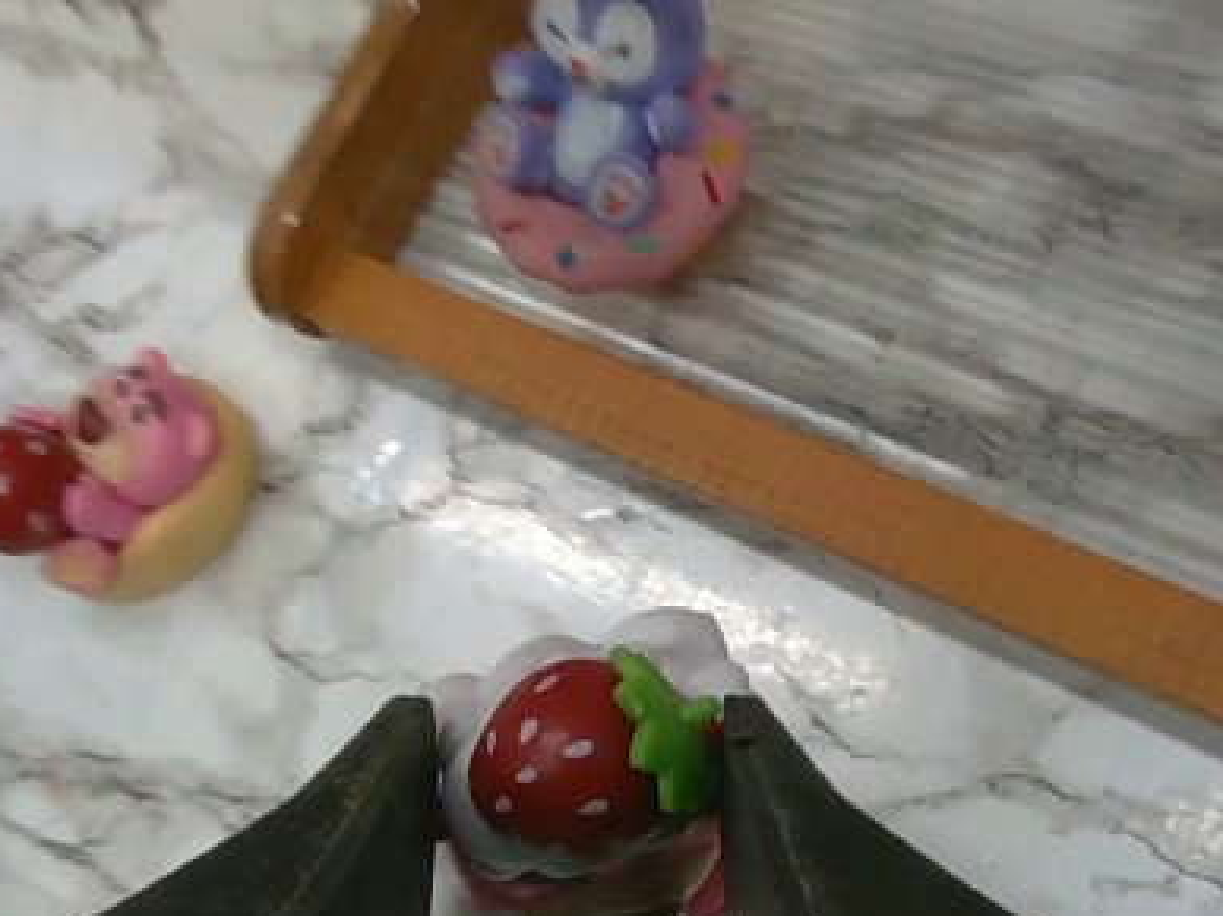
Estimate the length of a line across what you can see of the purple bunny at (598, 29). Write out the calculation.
Physical size ≈ 3.6 cm
Endpoints: (531, 7), (699, 64)
Size in pixels = √((699 - 531)² + (64 - 7)²) = 177 px
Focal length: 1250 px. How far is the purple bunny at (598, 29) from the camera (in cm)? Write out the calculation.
Depth = focal length · physical size / size in pixels = 1250 · 3.6 / 177 = 25.4 cm
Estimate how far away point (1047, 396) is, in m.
0.266
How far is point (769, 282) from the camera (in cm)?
29.1
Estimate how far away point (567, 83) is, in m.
0.262
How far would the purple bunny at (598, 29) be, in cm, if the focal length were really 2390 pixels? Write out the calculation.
Depth = focal length · physical size / size in pixels = 2390 · 3.6 / 177 = 48.6 cm
